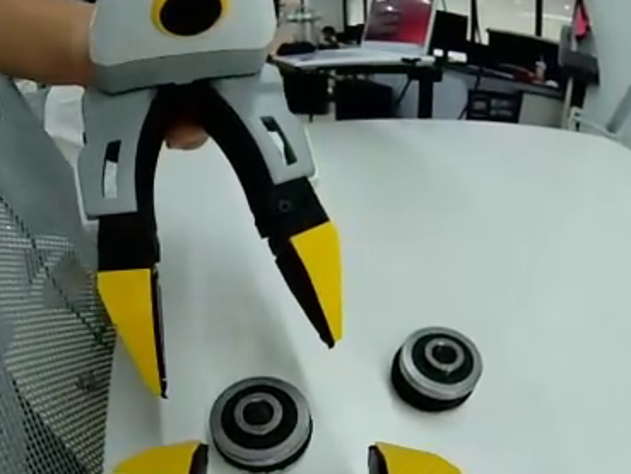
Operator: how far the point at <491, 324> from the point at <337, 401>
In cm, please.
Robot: 11.0cm
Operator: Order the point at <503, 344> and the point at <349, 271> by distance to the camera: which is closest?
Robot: The point at <503, 344>
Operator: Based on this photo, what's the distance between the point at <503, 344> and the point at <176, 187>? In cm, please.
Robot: 34.0cm
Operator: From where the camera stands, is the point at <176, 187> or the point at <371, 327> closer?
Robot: The point at <371, 327>
